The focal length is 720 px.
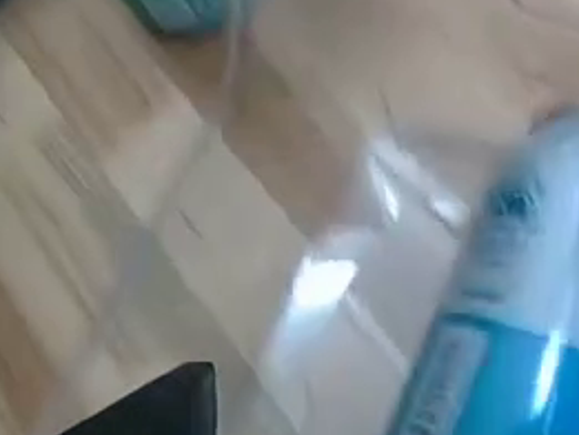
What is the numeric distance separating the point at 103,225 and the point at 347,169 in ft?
0.315

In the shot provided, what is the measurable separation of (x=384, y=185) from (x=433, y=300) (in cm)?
4.5

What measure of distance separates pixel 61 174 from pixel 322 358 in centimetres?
13.1

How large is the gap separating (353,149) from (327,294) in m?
0.053

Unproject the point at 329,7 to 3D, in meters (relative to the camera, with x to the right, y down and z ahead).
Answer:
(0.016, -0.080, 0.281)

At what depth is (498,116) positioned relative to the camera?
0.247 meters

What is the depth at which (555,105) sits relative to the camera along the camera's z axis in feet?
0.797

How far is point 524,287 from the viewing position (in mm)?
168

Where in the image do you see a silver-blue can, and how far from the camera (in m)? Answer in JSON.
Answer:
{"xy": [562, 358], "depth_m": 0.159}

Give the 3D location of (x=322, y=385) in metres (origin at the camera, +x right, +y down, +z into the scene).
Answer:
(0.011, 0.056, 0.235)

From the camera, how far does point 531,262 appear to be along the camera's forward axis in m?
0.170

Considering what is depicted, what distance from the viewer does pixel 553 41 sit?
25.1 centimetres

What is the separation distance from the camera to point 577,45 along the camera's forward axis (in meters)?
0.248

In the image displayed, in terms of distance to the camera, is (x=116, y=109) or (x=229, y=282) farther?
(x=116, y=109)

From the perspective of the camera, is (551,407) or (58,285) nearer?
(551,407)

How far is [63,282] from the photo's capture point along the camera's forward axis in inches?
10.84

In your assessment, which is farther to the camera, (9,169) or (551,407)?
(9,169)

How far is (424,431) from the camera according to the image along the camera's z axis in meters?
0.160
